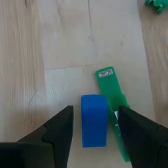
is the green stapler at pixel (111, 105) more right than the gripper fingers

Yes

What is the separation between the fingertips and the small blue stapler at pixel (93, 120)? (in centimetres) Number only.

0.8

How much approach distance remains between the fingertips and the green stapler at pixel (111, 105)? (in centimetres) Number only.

1.2

